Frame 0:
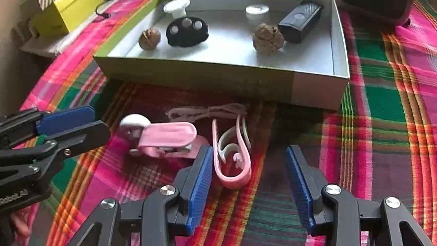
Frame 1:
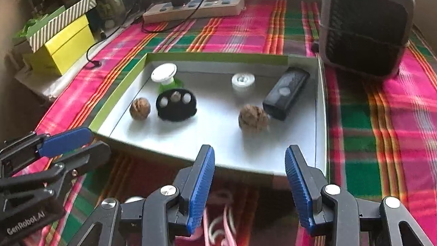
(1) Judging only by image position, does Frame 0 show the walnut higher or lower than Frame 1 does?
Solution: higher
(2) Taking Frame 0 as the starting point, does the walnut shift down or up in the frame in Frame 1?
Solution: down
